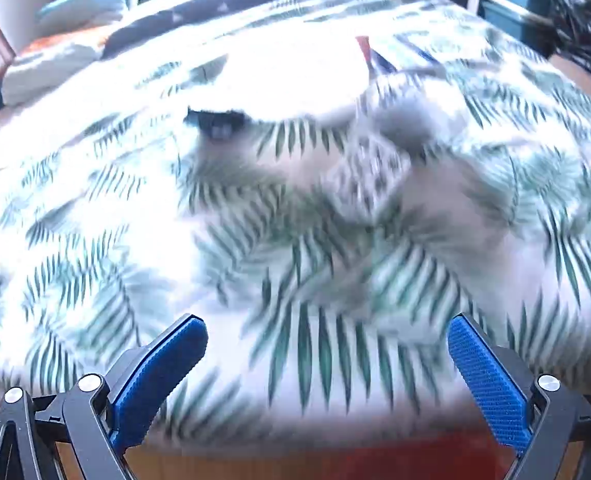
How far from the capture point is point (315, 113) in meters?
0.280

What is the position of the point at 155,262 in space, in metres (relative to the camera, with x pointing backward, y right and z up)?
(-0.219, -0.104, -0.017)

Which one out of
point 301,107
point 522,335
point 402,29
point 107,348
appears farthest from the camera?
point 402,29

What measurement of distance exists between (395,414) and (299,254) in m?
0.114

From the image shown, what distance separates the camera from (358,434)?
0.146 meters

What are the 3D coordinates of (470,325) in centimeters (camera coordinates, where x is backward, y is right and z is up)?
(-9.8, 6.2, -3.1)

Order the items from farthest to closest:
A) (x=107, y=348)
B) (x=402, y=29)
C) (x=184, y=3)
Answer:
(x=184, y=3) > (x=402, y=29) > (x=107, y=348)

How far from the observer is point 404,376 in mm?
149

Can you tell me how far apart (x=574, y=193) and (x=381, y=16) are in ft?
1.771

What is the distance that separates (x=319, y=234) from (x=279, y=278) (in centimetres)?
4.1

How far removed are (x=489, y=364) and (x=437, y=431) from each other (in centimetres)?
9.4

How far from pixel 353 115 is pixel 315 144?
51 millimetres

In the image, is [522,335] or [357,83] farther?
[357,83]

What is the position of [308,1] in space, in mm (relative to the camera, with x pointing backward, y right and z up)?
(-605, 21, 570)

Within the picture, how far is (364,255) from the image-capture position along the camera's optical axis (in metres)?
0.196

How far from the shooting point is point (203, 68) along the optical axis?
424mm

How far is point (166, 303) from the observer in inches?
7.74

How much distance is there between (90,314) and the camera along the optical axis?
0.652ft

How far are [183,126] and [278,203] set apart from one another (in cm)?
18.8

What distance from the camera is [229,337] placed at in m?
0.177

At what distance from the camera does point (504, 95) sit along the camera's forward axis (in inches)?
11.75

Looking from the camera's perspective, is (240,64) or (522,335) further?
(240,64)

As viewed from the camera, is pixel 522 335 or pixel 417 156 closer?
pixel 522 335
